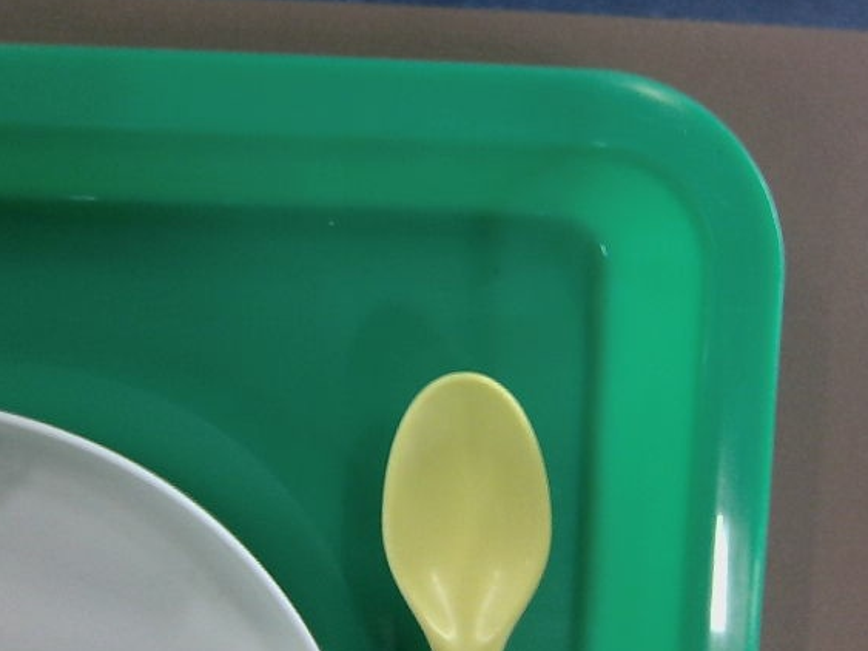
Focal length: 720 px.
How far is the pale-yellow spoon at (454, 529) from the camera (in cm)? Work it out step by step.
True span ≈ 3.5 cm
Opposite edges: (383, 529), (549, 529)
Span in the image = 549 - 383 = 166 px
Distance from the camera = focal length × true span / span in the image = 720 × 3.5 / 166 = 15.2 cm
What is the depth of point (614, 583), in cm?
16.7
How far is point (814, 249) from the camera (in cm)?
16.8
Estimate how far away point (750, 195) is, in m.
0.13
